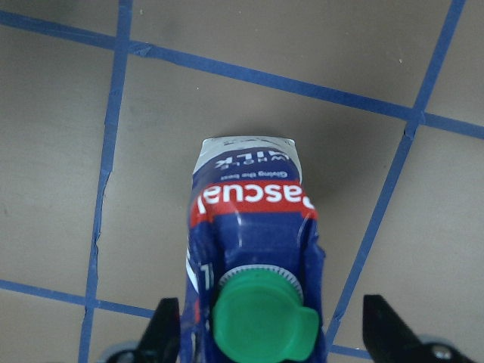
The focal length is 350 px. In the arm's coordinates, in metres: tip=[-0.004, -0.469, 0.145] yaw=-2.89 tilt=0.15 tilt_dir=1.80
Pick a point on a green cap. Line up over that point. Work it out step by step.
Green cap: at (262, 323)
Going straight down, the gripper lands at: (257, 204)
Gap right in the image ≈ -0.005 m
Gap up in the image ≈ 0.024 m (as if seen from straight overhead; perspective puts the point's pixel below the landing spot)
Image right, in the arm's axes = (cos(yaw), sin(yaw)) = (cos(-2.89), sin(-2.89)) = (-0.969, -0.249)
Image up, in the arm's axes = (-sin(yaw), cos(yaw)) = (0.249, -0.969)
Move = gap right × image right + gap up × image up = -0.005 × (-0.969, -0.249) + 0.024 × (0.249, -0.969) = (0.011, -0.022) m
Goal = tip + move = (-0.004, -0.469) + (0.011, -0.022) = (0.007, -0.491) m
Distance to move = √(0.011² + (-0.022)²) = 0.025 m
Lined up already (within 0.02 m)? 0.025 ≥ 0.02, so no
